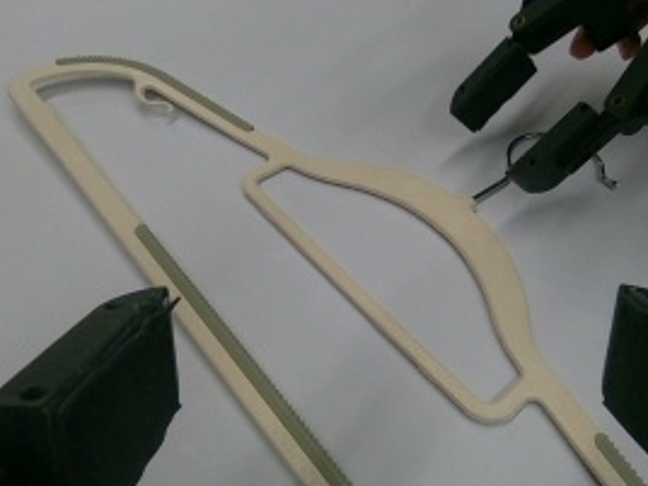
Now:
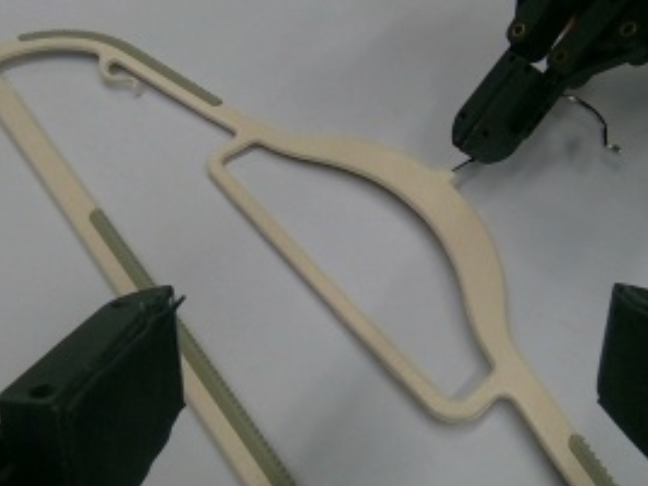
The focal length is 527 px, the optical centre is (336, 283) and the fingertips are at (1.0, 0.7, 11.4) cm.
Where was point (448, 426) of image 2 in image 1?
[486, 426]
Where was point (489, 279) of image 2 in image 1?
[515, 293]
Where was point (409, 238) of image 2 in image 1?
[435, 254]
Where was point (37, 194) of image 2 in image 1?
[82, 209]
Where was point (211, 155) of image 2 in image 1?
[246, 176]
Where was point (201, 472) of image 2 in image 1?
[241, 454]
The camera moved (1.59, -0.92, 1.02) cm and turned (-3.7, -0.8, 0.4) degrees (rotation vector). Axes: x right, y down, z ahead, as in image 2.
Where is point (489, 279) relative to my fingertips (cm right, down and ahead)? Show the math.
Same point in image 1: (515, 293)
Lens distortion: small
With the camera's turn undone = (515, 293) rotated by (3.7, 0.8, -0.4) degrees = (523, 258)
Shift in x = 523 - 489 = 34 px
Pixels from centre = 523 - 336 = 187 px
Depth = (focal length * move right - pixels from centre * move ahead) / shift = (527 * 1.59 - 187 * 1.02) / 34 = (837.93 - 190.74) / 34 = 647.19 / 34 = 19.0 cm
Right of the camera = (x - centre x) * depth / focal length = (489 - 336) * 19.0 / 527 = 5.5 cm
Down from the camera = (y - centre y) * depth / focal length = (279 - 283) * 19.0 / 527 = -0.1 cm
Offset = (right, down, depth) - fingertips = (5.5, -0.1, 19.0) - (1.0, 0.7, 11.4) = (4.5, -0.8, 7.6) cm
Between the fingers? no
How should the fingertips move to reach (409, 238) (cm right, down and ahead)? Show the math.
Same point in image 1: (435, 254)
Lens distortion: small
With the camera's turn undone = (435, 254) rotated by (3.7, 0.8, -0.4) degrees = (443, 219)
Shift in x = 443 - 409 = 34 px
Pixels from centre = 443 - 336 = 107 px
Depth = (focal length * move right - pixels from centre * move ahead) / shift = (527 * 1.59 - 107 * 1.02) / 34 = (837.93 - 109.14) / 34 = 728.79 / 34 = 21.4 cm
Right of the camera = (x - centre x) * depth / focal length = (409 - 336) * 21.4 / 527 = 3.0 cm
Down from the camera = (y - centre y) * depth / focal length = (238 - 283) * 21.4 / 527 = -1.8 cm
Offset = (right, down, depth) - fingertips = (3.0, -1.8, 21.4) - (1.0, 0.7, 11.4) = (2.0, -2.5, 10.0) cm
Between the fingers? no
